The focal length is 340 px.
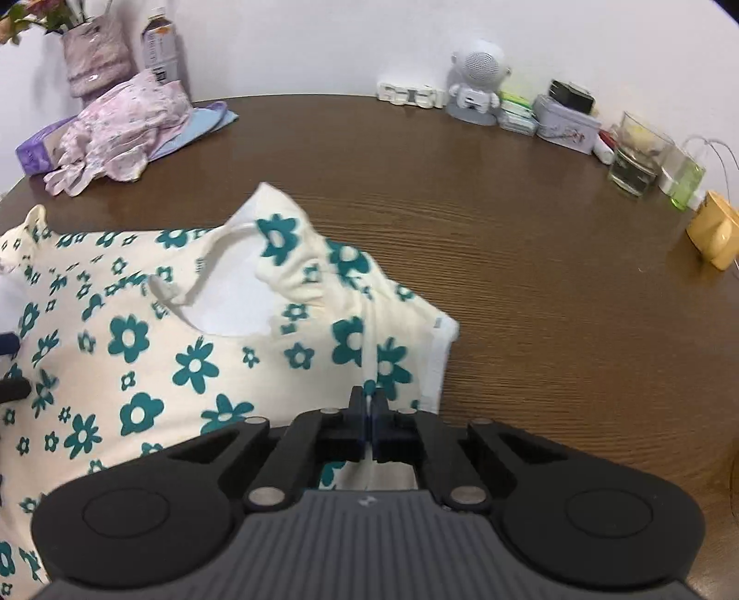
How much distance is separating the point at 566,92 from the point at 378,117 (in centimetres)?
30.4

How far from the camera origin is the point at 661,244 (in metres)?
0.29

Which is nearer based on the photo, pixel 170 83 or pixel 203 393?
pixel 203 393

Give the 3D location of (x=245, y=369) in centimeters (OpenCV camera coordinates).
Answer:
(-6.3, 3.0, 16.5)

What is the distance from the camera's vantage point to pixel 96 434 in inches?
5.49

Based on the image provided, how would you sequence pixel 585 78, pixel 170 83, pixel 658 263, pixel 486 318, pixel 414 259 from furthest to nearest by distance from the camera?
pixel 585 78 → pixel 170 83 → pixel 658 263 → pixel 414 259 → pixel 486 318

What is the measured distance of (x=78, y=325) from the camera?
181 mm

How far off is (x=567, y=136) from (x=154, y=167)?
1.906 ft

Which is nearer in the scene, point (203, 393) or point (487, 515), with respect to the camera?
point (487, 515)

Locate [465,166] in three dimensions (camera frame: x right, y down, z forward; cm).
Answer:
(10.2, -15.4, 33.5)

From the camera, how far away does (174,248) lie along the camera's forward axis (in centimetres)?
22.2

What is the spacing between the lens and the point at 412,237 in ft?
0.83

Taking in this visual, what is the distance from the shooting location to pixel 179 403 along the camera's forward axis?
0.508ft

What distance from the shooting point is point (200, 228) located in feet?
0.83

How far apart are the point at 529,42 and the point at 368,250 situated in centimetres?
47.9

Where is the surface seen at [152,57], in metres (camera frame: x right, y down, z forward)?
(-0.362, -0.422, 0.366)

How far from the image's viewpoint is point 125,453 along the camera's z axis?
0.14m

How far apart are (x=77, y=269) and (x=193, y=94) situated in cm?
47.2

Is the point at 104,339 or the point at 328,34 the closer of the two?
the point at 104,339

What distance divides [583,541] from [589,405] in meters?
0.17

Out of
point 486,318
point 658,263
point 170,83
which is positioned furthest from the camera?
point 170,83

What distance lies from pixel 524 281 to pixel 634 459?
0.485 feet

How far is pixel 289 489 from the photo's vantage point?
0.186 ft
